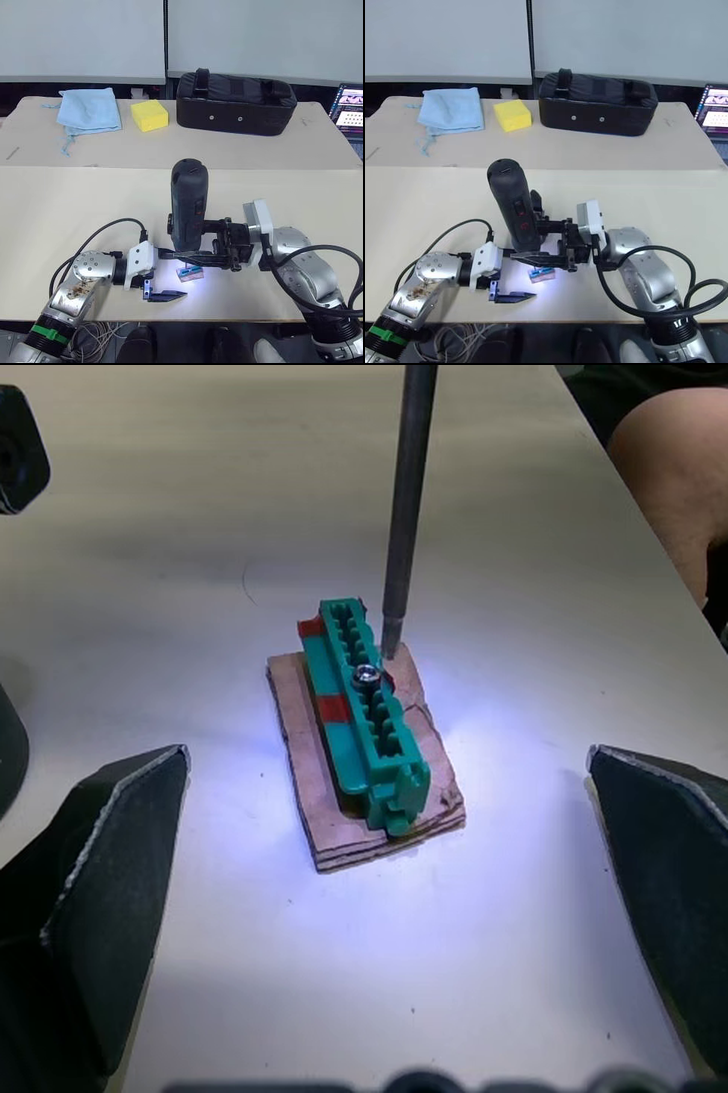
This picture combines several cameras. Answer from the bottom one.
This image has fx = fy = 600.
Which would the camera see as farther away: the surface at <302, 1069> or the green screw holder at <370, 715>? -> the green screw holder at <370, 715>
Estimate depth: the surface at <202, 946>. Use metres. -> approximately 0.087 m
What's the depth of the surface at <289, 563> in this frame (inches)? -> approximately 6.1 in
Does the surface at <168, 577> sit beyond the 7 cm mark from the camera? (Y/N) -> Y
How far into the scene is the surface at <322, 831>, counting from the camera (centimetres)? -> approximately 9.8 cm
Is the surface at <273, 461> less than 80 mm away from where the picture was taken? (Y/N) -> N
